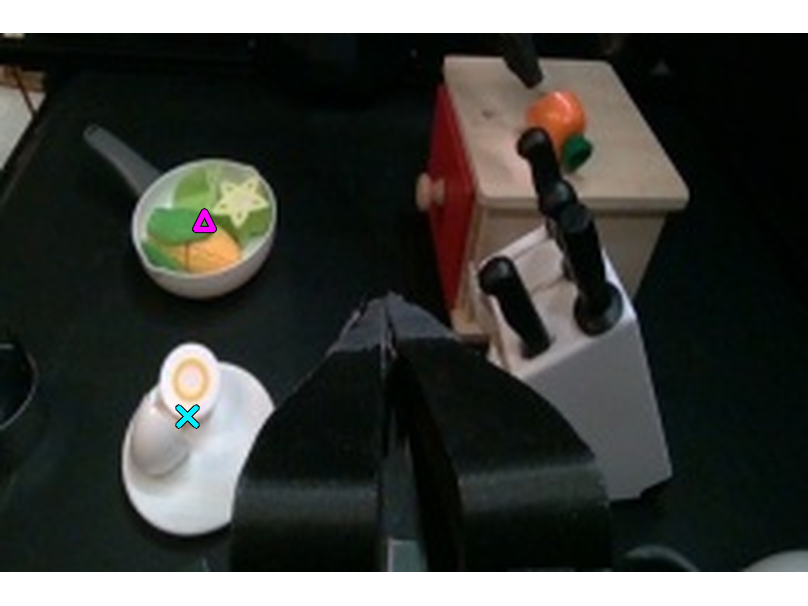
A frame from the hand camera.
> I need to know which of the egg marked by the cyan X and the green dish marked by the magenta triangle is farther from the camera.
The green dish.
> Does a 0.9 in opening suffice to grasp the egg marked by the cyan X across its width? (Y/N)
N.
